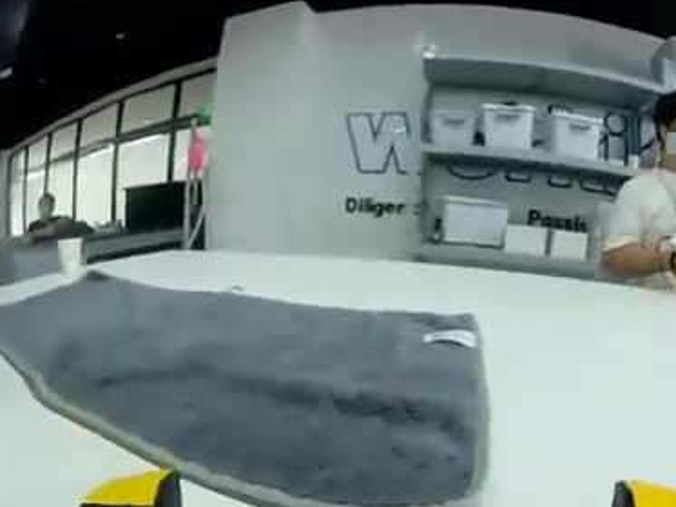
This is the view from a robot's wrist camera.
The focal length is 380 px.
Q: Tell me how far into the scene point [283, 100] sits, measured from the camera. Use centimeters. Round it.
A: 282 centimeters
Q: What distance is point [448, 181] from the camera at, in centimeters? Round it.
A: 256 centimeters
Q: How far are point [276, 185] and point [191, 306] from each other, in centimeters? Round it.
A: 255 centimeters
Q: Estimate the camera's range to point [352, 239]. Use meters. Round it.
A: 2.82 meters
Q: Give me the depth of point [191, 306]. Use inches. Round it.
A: 18 inches
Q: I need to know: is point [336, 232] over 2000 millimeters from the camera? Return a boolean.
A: true
